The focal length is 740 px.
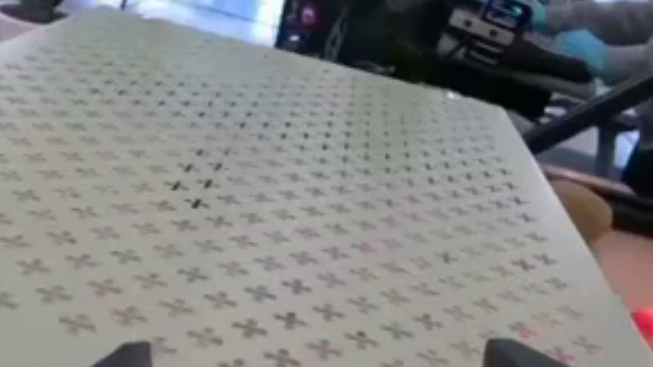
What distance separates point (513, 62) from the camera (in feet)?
1.905

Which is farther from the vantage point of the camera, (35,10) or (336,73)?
(35,10)

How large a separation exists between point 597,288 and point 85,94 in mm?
175

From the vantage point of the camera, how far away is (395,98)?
36.5cm

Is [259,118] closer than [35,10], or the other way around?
[259,118]

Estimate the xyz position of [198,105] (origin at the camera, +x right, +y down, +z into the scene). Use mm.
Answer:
(-48, -29, 273)

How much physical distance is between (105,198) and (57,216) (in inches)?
0.68

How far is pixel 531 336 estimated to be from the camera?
0.174 m

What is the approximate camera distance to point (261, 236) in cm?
18.6

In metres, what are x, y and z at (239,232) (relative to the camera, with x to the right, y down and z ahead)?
(-0.023, 0.013, 0.185)

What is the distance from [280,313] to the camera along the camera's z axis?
6.07 inches

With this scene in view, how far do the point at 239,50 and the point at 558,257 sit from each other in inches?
8.14

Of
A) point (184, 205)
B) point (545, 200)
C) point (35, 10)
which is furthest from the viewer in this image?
point (35, 10)

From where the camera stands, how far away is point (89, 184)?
187 millimetres

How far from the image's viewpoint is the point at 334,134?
0.284m

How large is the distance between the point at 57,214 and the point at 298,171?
0.288ft

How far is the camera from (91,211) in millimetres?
173

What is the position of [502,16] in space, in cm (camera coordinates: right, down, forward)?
(12.8, -12.2, 57.1)

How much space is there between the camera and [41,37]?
303mm

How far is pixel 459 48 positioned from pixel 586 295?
1.305ft

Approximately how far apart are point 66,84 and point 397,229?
0.425 feet

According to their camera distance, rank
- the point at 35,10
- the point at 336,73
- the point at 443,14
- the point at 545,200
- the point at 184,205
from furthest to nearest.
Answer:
1. the point at 35,10
2. the point at 443,14
3. the point at 336,73
4. the point at 545,200
5. the point at 184,205
